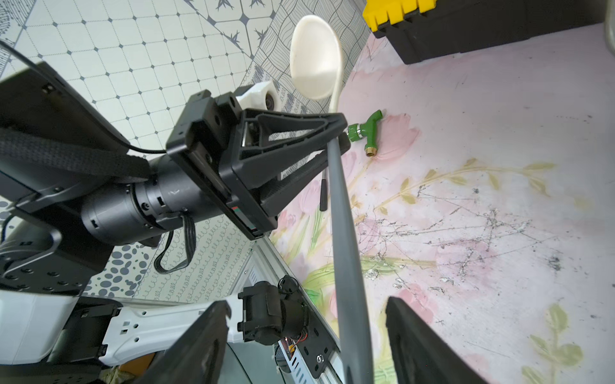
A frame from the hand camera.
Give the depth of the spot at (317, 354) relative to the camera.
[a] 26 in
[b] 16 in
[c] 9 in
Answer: [b]
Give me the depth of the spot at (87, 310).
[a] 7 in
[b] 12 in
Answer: [b]
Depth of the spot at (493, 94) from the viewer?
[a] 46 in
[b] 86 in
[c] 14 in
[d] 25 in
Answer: [c]
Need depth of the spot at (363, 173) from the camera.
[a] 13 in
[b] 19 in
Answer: [b]
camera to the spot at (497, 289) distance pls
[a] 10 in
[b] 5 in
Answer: [a]
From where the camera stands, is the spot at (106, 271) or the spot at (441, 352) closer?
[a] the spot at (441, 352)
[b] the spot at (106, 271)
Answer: [a]
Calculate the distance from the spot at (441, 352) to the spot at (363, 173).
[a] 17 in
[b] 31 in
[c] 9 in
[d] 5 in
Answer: [a]
